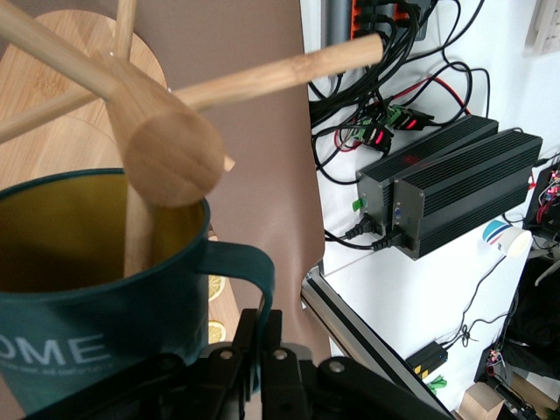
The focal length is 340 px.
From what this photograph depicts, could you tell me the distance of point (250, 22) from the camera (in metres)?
0.347

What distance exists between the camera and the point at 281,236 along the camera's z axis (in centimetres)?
48.4

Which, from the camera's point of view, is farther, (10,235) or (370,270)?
(370,270)

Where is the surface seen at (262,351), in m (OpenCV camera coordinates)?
(-0.007, 0.051, 0.126)

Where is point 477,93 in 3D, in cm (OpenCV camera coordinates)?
(32.8, -20.4, 56.7)

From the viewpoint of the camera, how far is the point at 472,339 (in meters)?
1.059

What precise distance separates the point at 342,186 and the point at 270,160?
0.144 m

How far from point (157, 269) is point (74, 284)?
9.2cm

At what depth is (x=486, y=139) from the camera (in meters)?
0.517

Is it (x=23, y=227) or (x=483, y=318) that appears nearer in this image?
(x=23, y=227)

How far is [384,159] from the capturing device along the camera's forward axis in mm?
518

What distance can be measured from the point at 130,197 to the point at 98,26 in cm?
23.9

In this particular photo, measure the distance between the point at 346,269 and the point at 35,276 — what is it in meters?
0.524

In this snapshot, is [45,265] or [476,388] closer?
[45,265]

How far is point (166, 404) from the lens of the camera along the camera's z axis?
0.107m

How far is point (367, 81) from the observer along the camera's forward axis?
38.0cm

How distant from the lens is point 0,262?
0.468 ft

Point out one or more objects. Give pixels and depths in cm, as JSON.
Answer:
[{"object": "cup", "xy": [87, 332], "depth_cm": 10.3}]
